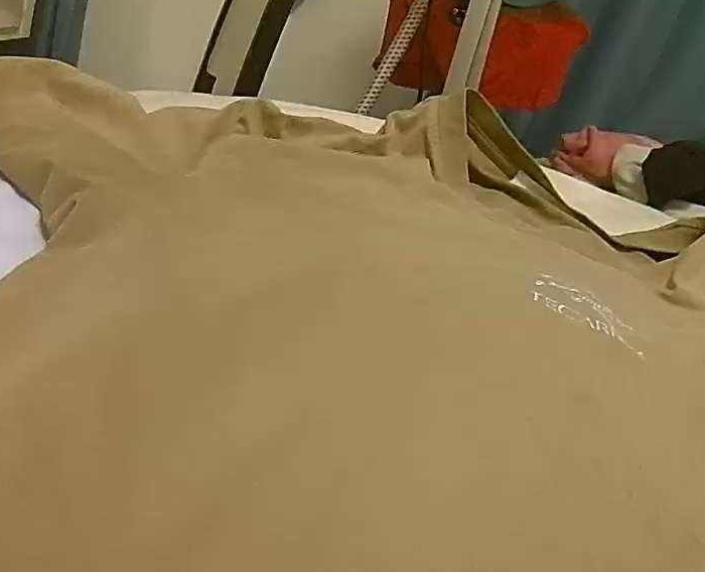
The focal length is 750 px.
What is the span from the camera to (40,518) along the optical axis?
0.151 metres

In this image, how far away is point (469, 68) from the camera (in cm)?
116.3

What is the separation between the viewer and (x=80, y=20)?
5.709 ft

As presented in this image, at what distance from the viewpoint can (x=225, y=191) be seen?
0.374 meters

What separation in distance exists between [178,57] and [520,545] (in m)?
1.808

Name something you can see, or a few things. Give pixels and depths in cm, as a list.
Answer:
- tan T-shirt (333, 424): 20.8 cm
- red bag (528, 59): 127.0 cm

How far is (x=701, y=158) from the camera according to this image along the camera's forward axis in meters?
1.252

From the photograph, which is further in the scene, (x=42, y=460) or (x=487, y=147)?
(x=487, y=147)

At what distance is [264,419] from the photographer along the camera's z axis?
204 mm

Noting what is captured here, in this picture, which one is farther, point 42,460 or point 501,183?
point 501,183

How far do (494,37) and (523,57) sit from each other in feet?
0.204

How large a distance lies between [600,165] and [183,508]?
54.14 inches

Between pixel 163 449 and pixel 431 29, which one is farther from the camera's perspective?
pixel 431 29

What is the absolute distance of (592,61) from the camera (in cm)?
157.6

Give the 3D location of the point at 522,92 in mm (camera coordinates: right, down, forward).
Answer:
(290, -356, 1295)

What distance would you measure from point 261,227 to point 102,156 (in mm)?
104

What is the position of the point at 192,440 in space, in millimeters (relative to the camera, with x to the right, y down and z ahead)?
(-42, 39, 189)

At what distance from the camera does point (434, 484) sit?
191 mm
